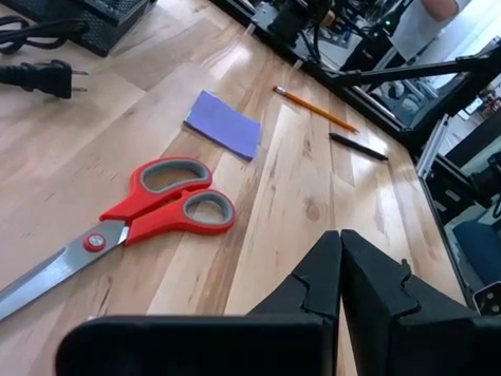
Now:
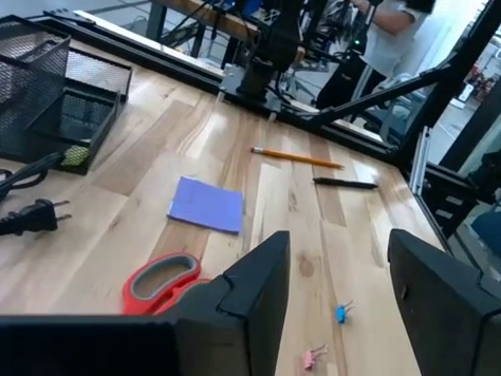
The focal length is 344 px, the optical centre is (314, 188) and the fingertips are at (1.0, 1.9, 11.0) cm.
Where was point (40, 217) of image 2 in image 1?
[55, 79]
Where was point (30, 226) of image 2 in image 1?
[42, 85]
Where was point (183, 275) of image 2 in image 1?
[194, 181]
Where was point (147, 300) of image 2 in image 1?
[155, 193]
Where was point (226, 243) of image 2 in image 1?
[238, 166]
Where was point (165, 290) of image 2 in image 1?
[174, 190]
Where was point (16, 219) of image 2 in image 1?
[29, 71]
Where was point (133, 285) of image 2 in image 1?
[143, 176]
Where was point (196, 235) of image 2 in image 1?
[210, 148]
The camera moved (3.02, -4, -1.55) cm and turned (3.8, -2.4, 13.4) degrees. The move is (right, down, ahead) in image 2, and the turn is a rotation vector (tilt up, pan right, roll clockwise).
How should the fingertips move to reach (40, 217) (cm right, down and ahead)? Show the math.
Match in image 1: (55, 79)
Lens distortion: small
Without the rotation = (55, 79) rotated by (-3.8, 2.4, -13.4) degrees = (65, 164)
Shift in y = 164 - 217 = -53 px
Pixels from centre = 164 - 188 = -24 px
Depth = (focal length * move down - pixels from centre * move ahead) / shift = (344 * (-4) - (-24) * (-1.55)) / (-53) = (-1376 - 37.2) / (-53) = -1413.2 / (-53) = 26.7 cm
Right of the camera ~ -21.5 cm
Down from the camera ~ 2.2 cm
Offset = (right, down, depth) - fingertips = (-21.5, 2.2, 26.7) - (1.0, 1.9, 11.0) = (-22.5, 0.3, 15.7) cm
Between the fingers? no
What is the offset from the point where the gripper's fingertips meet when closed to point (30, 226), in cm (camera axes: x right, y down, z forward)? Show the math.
Match in image 1: (42, 85)
Lens distortion: small
Without the rotation = (42, 85) rotated by (-3.8, 2.4, -13.4) degrees = (54, 173)
Shift in y = 173 - 226 = -53 px
Pixels from centre = 173 - 188 = -15 px
Depth = (focal length * move down - pixels from centre * move ahead) / shift = (344 * (-4) - (-15) * (-1.55)) / (-53) = (-1376 - 23.25) / (-53) = -1399.25 / (-53) = 26.4 cm
Right of the camera ~ -22.1 cm
Down from the camera ~ 3.0 cm
Offset = (right, down, depth) - fingertips = (-22.1, 3.0, 26.4) - (1.0, 1.9, 11.0) = (-23.1, 1.1, 15.4) cm
Between the fingers? no
